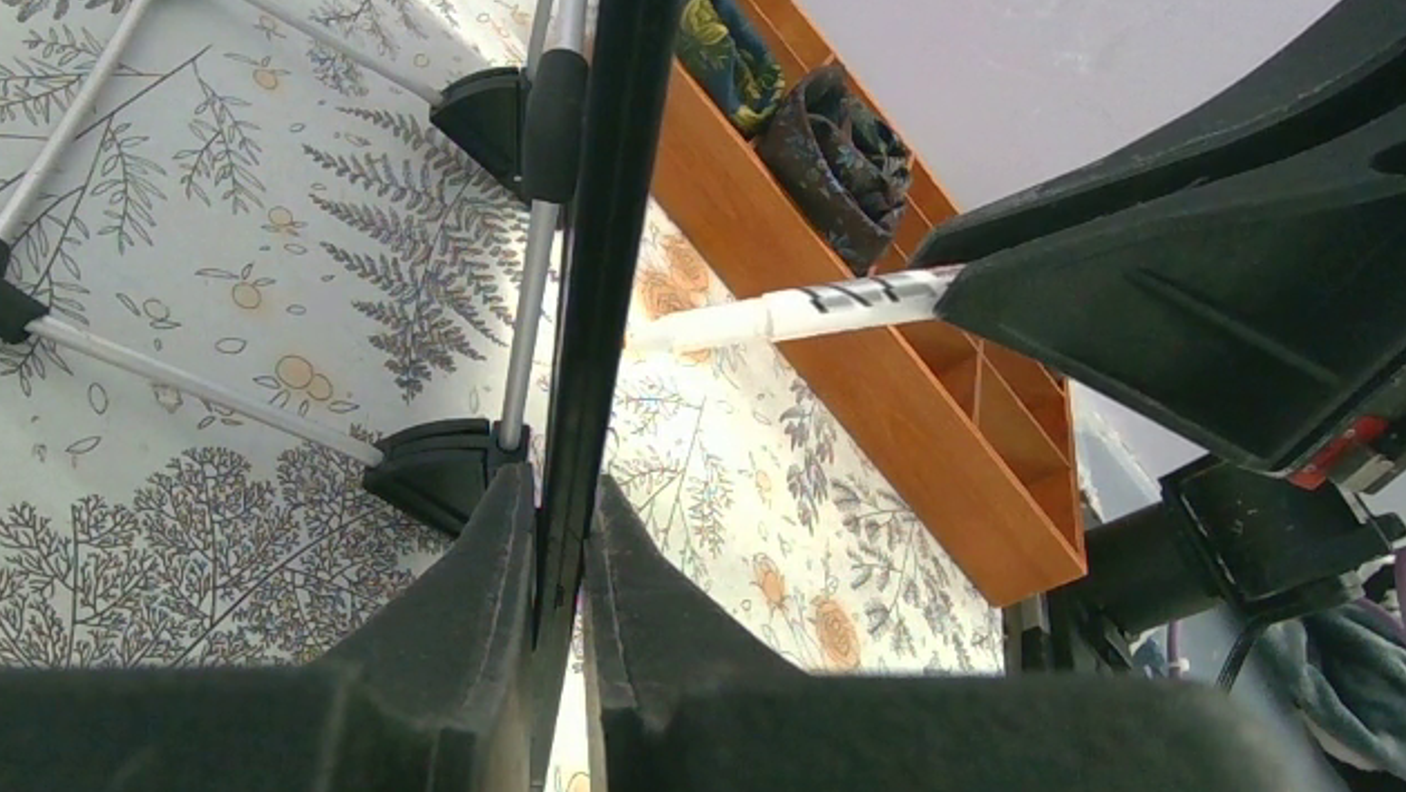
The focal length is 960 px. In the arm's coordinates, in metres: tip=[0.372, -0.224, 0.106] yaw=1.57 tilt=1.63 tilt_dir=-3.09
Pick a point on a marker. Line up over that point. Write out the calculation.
Marker: pixel (810, 303)
Where the gripper would land: (260, 711)
Gap right in the image ≈ 0.045 m
Gap up in the image ≈ 0.057 m
Image right, in the arm's axes = (cos(yaw), sin(yaw)) = (cos(1.57), sin(1.57)) = (0.001, 1.000)
Image up, in the arm's axes = (-sin(yaw), cos(yaw)) = (-1.000, 0.001)
Move = gap right × image right + gap up × image up = 0.045 × (0.001, 1.000) + 0.057 × (-1.000, 0.001) = (-0.057, 0.045) m
Target = tip + move = (0.372, -0.224) + (-0.057, 0.045) = (0.315, -0.179) m
Distance to move = √((-0.057)² + 0.045²) = 0.073 m
Lined up to begin with (within 0.02 m)? 0.073 ≥ 0.02, so no
